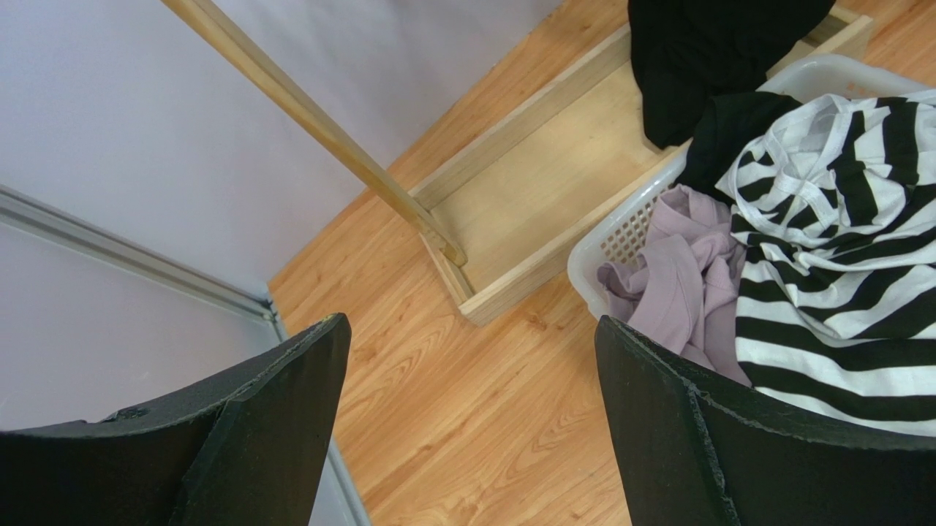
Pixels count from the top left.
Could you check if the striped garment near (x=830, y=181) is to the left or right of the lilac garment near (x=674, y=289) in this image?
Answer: Right
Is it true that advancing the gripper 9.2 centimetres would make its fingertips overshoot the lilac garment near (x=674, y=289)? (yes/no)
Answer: No
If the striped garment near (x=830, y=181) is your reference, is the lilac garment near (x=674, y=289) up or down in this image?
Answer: Down
